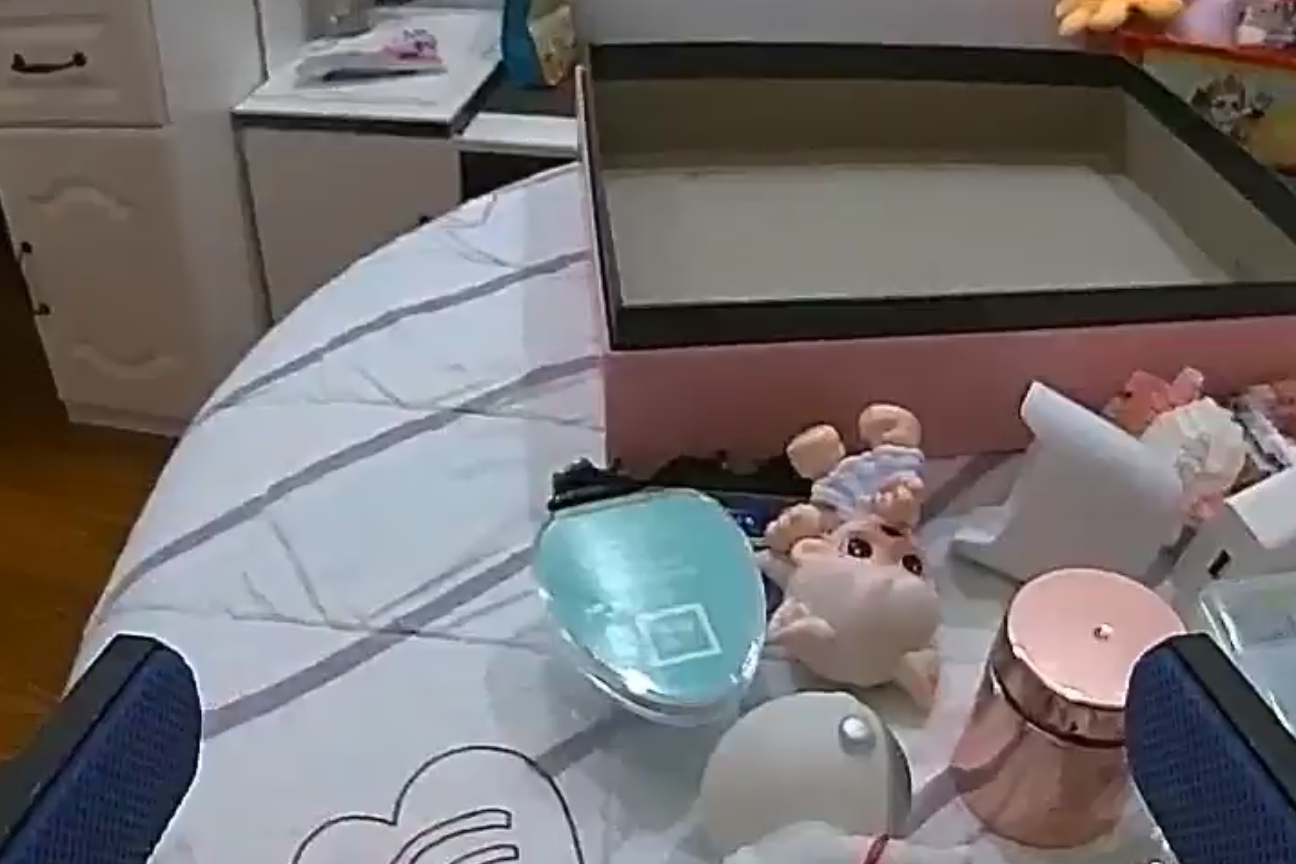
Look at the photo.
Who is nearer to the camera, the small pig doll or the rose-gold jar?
It looks like the rose-gold jar is nearer.
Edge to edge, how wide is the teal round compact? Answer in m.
Something like 0.049 meters.
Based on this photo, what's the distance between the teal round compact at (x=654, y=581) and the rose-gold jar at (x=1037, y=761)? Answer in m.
Straight line: 0.099 meters.
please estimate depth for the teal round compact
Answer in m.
0.261 meters from the camera.
